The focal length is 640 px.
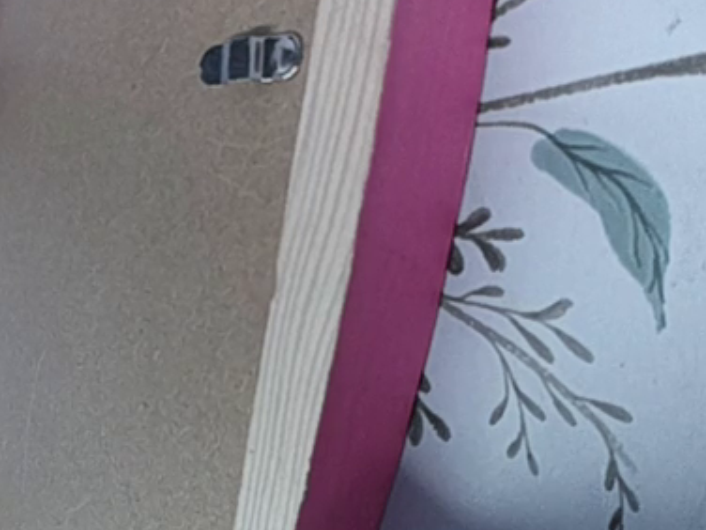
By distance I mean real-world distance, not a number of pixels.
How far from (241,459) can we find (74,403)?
0.095 m

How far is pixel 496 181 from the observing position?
0.086 metres

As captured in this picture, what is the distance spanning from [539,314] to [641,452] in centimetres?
2.2

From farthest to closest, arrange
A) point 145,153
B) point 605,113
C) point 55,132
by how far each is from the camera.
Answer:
point 55,132 → point 145,153 → point 605,113

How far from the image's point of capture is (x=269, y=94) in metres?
0.112

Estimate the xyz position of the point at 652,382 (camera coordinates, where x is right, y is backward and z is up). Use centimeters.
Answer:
(3.5, -6.9, -1.3)

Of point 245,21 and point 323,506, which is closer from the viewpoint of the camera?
point 323,506

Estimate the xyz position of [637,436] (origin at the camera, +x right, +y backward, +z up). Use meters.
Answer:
(0.034, -0.070, -0.020)

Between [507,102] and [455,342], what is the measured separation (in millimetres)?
34

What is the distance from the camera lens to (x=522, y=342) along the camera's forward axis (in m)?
0.083

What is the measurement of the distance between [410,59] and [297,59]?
0.099 feet

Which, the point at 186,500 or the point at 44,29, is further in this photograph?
the point at 44,29

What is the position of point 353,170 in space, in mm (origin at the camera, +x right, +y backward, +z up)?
(0, -84, 12)

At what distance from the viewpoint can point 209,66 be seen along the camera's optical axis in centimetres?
12.5

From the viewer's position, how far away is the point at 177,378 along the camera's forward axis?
0.135 metres

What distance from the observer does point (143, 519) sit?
147 millimetres

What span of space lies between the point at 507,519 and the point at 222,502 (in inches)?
2.45

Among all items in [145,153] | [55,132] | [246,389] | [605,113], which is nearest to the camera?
[605,113]

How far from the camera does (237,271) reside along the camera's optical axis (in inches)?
4.63

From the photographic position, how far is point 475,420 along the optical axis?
0.288 feet

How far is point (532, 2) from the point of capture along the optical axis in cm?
8.0

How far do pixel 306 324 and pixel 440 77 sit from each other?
3.8 cm

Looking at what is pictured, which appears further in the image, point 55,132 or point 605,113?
point 55,132
